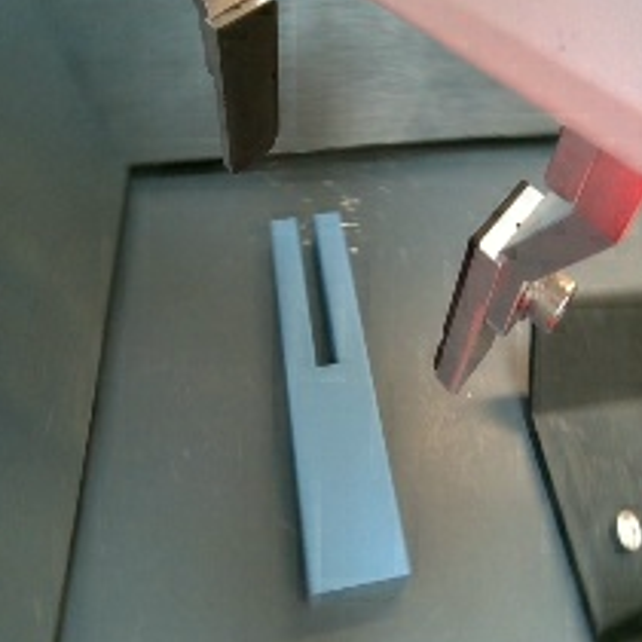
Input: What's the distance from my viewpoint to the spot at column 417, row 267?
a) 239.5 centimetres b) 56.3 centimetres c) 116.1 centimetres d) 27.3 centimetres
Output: d) 27.3 centimetres
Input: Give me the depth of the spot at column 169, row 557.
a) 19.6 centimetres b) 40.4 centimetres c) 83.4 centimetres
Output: a) 19.6 centimetres
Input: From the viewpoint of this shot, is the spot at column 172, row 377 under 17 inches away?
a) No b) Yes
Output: b) Yes
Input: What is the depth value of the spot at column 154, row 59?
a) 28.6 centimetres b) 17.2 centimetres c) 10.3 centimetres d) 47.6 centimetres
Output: a) 28.6 centimetres
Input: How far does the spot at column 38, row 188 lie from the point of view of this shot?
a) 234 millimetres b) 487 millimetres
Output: a) 234 millimetres
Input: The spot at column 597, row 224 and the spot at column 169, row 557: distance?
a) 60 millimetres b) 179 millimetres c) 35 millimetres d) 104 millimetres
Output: b) 179 millimetres
